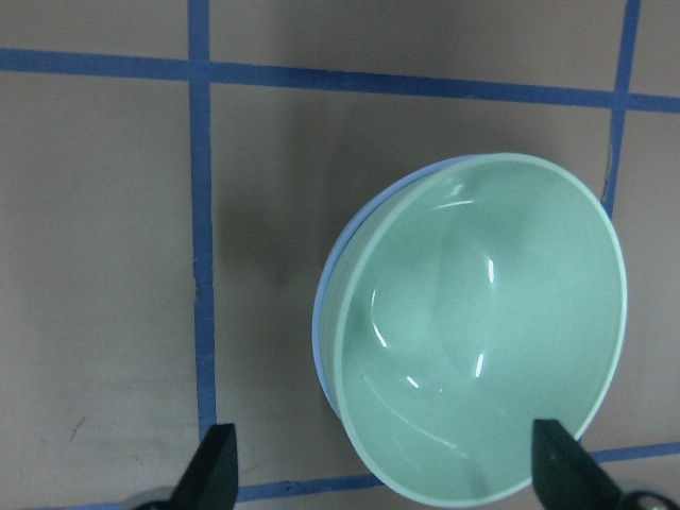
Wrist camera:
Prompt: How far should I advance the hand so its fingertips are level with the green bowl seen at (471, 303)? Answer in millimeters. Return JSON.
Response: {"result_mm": 123}

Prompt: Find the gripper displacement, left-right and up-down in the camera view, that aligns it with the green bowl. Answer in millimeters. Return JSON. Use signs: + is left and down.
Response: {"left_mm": -59, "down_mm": -17}

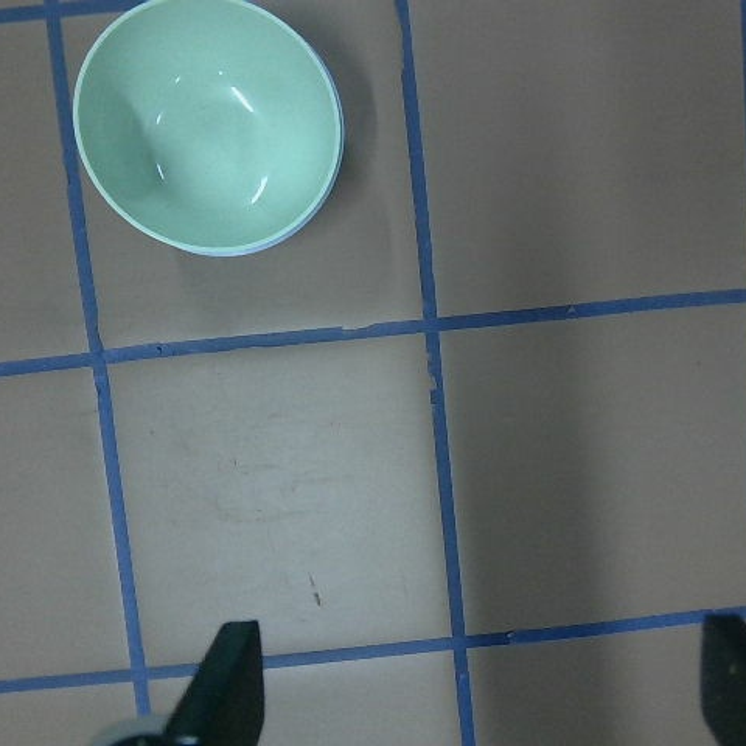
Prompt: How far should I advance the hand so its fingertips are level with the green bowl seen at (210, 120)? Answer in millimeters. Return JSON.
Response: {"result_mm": 353}

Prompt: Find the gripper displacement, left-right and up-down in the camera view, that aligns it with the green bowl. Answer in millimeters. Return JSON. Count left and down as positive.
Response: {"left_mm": 158, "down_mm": -193}

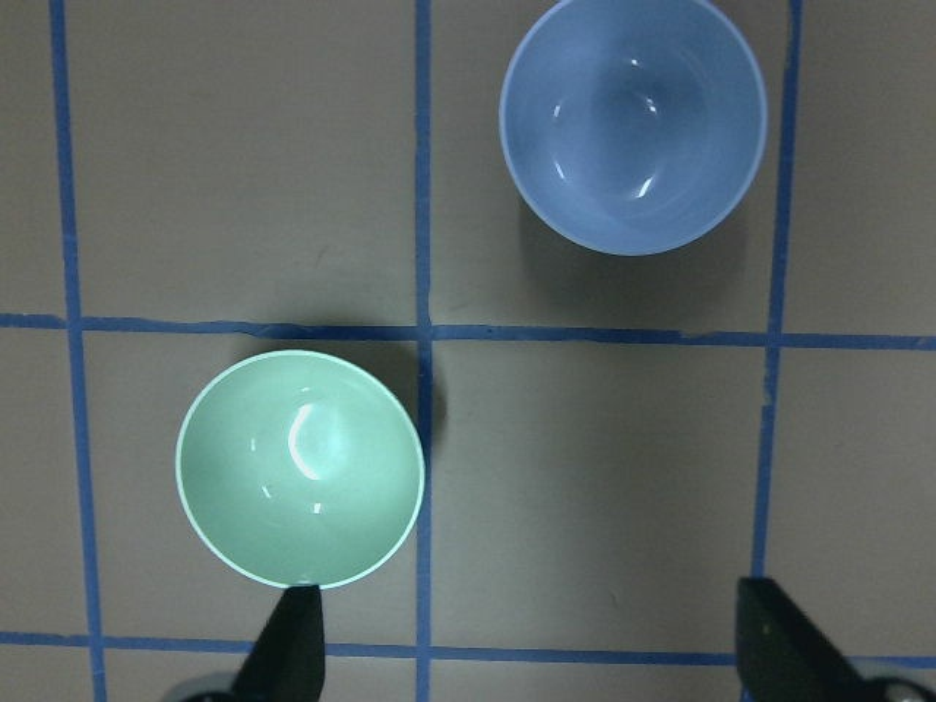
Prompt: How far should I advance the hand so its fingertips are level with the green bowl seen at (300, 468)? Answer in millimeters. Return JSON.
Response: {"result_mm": 310}

